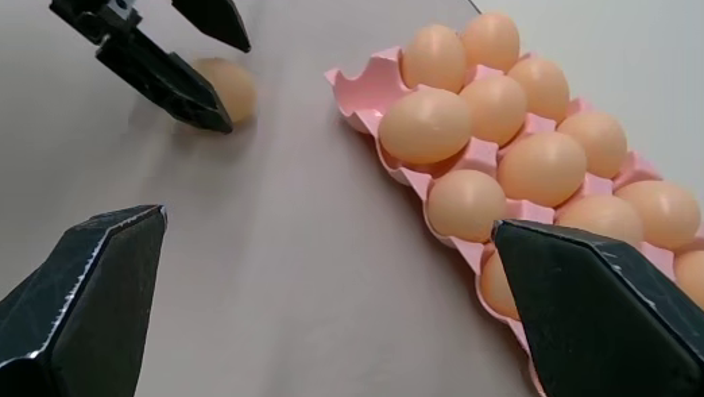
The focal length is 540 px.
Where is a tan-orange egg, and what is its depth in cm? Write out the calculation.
Pixel: (668, 208)
Edge pixels: (645, 181), (686, 243)
Span in pixels = √((686 − 645)² + (243 − 181)²) = 74 px
Real span ≈ 3.6 cm
Depth = focal length × real span / span in pixels = 540 × 3.6 / 74 = 26.3 cm
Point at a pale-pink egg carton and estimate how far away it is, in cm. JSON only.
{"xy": [364, 96], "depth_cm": 33.5}
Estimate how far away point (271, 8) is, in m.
0.39
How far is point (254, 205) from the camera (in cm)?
29.4
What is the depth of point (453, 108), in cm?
28.0
